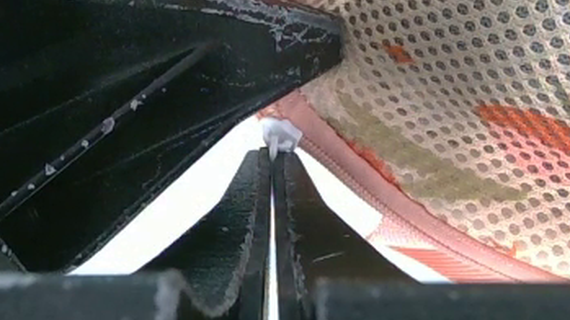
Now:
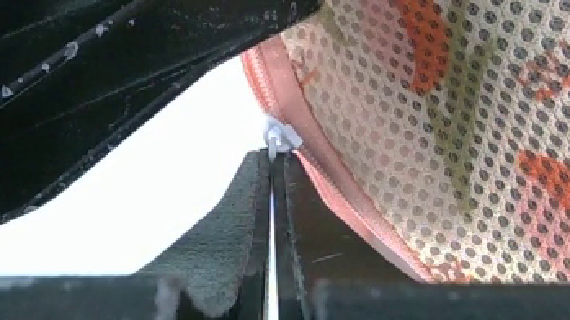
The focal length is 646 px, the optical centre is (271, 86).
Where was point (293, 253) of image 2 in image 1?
on the gripper
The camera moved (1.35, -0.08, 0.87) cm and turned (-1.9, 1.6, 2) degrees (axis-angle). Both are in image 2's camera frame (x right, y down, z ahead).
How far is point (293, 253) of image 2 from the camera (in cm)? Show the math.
In image 1: it moves with the camera, so can't triangulate
Estimated depth ≈ 8.7 cm
